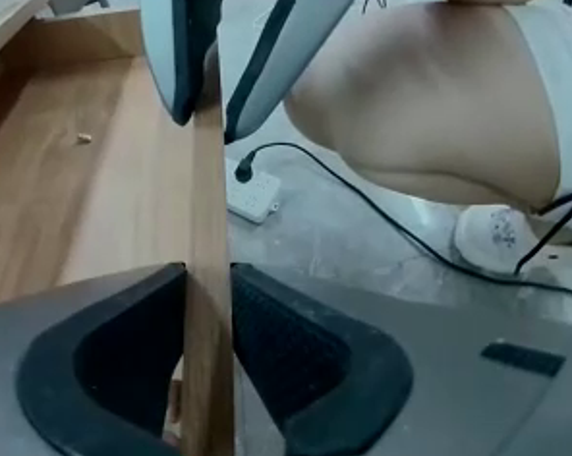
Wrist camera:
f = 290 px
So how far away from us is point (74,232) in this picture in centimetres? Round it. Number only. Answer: 17
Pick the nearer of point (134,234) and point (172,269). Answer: point (172,269)
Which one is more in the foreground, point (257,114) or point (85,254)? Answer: point (257,114)
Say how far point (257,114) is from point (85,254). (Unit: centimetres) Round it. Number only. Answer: 14
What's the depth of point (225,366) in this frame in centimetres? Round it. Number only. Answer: 10
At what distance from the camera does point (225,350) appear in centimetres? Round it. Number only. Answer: 10
